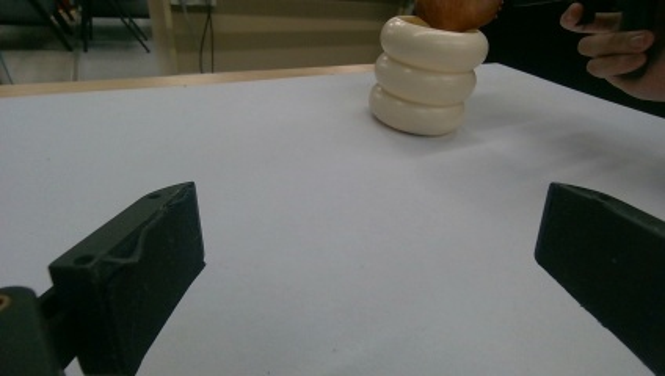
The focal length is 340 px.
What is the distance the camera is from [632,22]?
30.2 cm

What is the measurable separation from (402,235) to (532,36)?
2.552 feet

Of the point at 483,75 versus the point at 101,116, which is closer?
the point at 101,116

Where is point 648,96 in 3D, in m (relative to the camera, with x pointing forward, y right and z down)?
(0.319, 0.298, -0.087)

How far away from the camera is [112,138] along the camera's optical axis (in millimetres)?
277

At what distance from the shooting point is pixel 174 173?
0.250 metres

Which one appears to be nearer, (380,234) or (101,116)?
(380,234)

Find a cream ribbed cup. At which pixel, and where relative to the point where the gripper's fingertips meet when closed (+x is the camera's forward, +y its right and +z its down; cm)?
(424,74), offset (20.0, 7.5, -11.3)

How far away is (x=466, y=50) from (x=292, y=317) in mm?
268

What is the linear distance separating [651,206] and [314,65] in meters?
1.544

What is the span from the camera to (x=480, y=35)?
315 millimetres

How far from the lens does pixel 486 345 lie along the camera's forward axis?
16.5 cm

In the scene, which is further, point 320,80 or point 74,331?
point 320,80

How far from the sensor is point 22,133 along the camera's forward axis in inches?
10.52

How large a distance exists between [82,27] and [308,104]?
3.429 metres

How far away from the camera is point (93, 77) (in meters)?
2.182

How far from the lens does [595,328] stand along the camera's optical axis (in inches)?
7.10

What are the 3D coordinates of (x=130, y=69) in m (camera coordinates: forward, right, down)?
(2.360, -1.408, -0.829)
